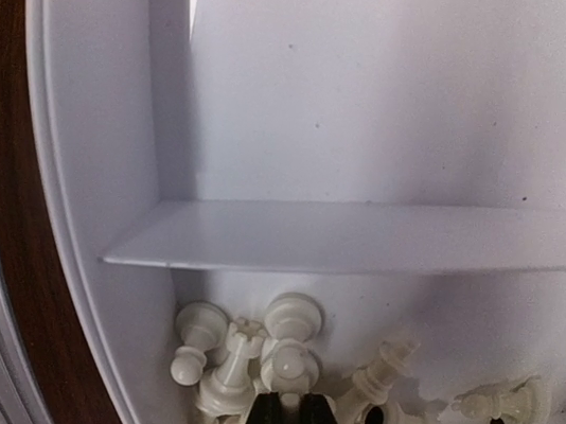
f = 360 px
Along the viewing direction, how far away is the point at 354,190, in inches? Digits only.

3.4

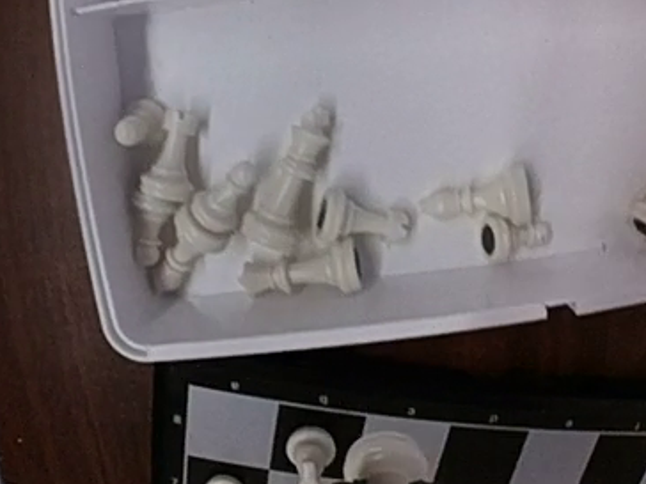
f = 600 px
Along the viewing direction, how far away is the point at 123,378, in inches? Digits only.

8.9

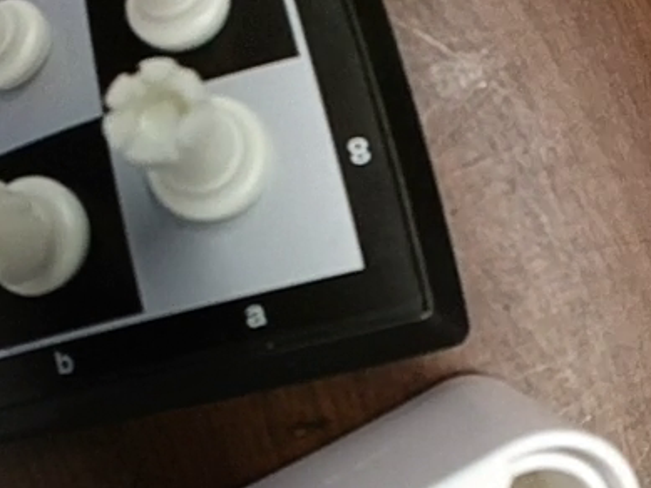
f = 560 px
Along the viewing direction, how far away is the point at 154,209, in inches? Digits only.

3.2

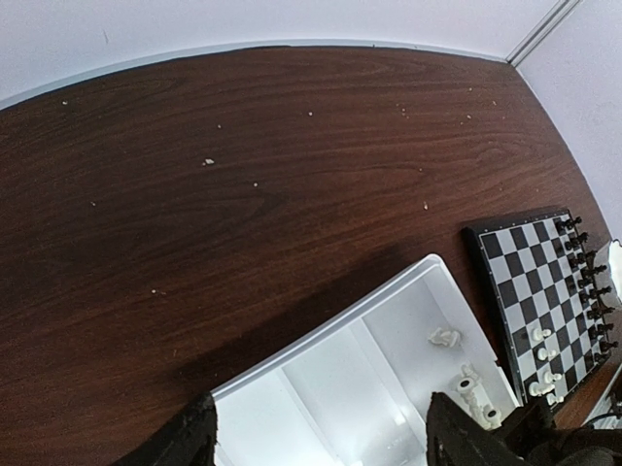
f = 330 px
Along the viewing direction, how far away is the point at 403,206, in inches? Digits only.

14.5

